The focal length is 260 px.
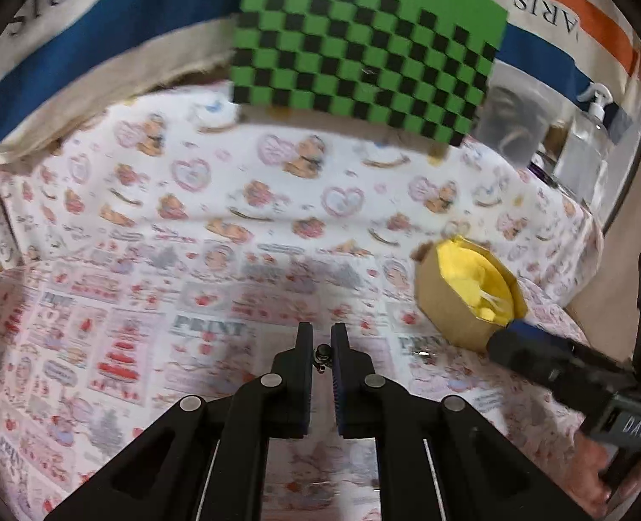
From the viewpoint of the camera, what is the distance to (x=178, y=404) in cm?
6.3

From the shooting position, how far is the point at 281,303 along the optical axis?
0.666ft

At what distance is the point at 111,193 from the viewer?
187mm

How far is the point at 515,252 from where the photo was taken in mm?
285

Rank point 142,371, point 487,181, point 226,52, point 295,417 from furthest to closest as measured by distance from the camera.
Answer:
point 487,181
point 226,52
point 142,371
point 295,417

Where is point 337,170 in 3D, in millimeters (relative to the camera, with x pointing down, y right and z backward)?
(-72, 14, -201)

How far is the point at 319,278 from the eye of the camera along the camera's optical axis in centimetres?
23.2

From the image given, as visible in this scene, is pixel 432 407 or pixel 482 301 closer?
pixel 432 407

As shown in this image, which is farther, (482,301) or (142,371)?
(482,301)

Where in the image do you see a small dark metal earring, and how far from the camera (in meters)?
(321, 355), 0.113 meters

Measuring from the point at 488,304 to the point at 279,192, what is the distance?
0.216 metres

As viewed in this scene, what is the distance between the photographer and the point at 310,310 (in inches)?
8.07

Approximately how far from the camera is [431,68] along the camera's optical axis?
126 millimetres

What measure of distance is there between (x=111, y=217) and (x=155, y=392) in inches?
7.44

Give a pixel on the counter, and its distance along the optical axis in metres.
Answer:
[150,276], 0.194 metres

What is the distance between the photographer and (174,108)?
0.153 m

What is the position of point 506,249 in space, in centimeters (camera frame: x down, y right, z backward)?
(-1.4, 24.5, -28.0)

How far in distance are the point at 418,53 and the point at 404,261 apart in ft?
0.676

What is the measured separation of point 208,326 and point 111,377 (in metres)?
0.087
